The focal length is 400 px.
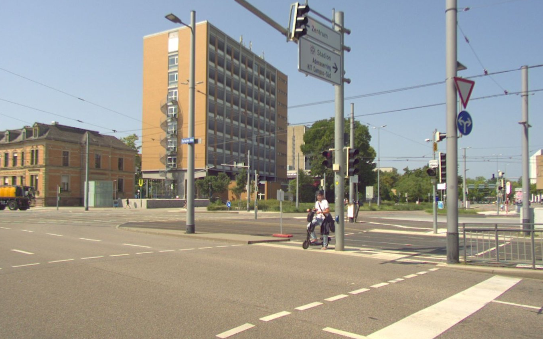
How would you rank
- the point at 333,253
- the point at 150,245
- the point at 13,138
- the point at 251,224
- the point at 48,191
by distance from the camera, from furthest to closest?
1. the point at 13,138
2. the point at 48,191
3. the point at 251,224
4. the point at 150,245
5. the point at 333,253

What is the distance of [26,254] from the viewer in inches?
365

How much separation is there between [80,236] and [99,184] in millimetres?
50966

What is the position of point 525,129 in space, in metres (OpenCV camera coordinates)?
(11.01, -1.67, 18.27)

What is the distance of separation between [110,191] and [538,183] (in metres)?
63.7

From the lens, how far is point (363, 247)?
13.0 metres

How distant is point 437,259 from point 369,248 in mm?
2948

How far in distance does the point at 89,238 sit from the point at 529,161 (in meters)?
18.5

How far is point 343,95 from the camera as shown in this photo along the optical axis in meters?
12.2

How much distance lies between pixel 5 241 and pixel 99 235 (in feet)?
11.6

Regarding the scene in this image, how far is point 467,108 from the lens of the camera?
9.97 meters

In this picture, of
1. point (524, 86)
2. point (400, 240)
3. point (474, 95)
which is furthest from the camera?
point (524, 86)

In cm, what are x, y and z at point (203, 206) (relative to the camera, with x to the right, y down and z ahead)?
(-1229, 655, 7081)

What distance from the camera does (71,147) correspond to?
6777 centimetres

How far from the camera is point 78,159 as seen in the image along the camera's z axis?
226 ft

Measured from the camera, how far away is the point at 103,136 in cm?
7816

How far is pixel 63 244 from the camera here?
11969 millimetres

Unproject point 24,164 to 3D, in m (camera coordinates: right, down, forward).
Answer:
(-41.95, -0.91, 65.39)

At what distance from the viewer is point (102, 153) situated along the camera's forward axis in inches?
2874

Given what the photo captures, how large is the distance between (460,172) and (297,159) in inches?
1612

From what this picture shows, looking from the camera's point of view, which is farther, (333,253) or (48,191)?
(48,191)

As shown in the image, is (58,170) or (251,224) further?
(58,170)
